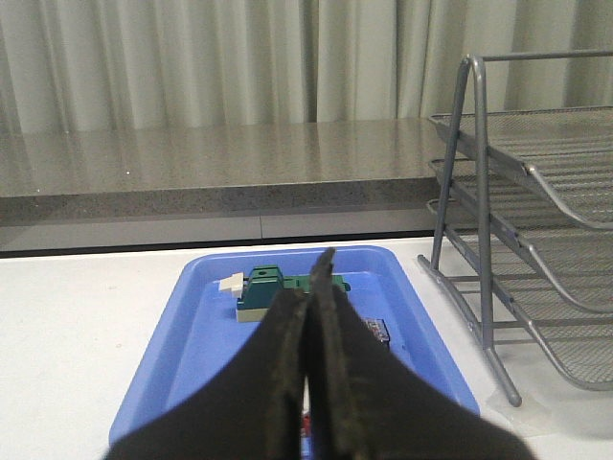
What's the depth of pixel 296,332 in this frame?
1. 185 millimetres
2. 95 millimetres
2.

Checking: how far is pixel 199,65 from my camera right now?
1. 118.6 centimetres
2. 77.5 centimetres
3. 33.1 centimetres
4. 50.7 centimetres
1.

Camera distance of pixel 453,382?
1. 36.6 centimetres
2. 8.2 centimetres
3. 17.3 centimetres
1.

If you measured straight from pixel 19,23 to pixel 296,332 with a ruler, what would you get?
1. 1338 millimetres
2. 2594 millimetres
1.

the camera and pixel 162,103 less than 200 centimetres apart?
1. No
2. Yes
2.

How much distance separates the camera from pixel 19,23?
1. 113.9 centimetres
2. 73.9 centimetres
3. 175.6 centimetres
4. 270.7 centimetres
1.

